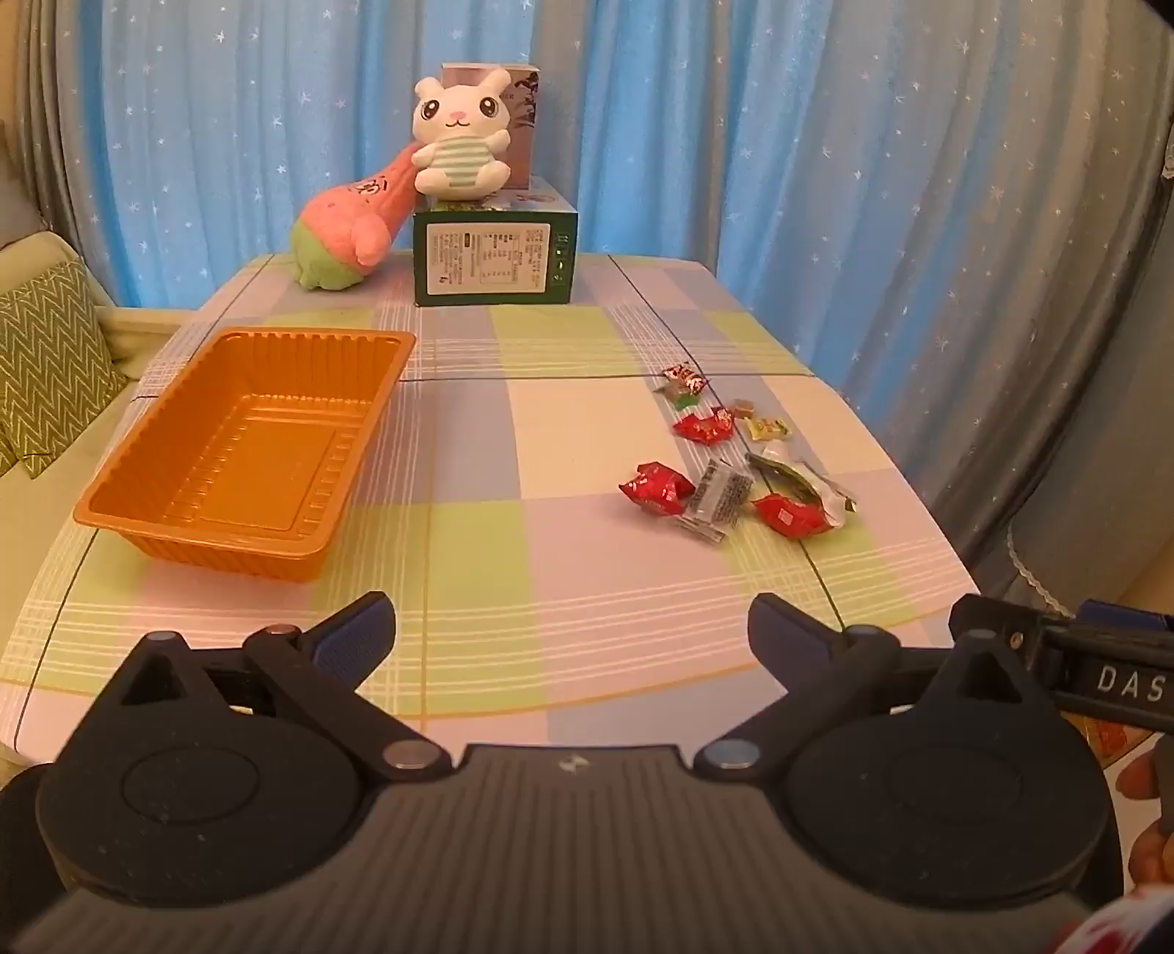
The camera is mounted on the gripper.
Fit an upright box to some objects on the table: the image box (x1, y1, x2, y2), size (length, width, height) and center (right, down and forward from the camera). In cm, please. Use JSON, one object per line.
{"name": "red wrapped candy", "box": [619, 462, 696, 516], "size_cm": [4.8, 4.1, 3.1], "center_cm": [5.4, 1.4, 42.2]}

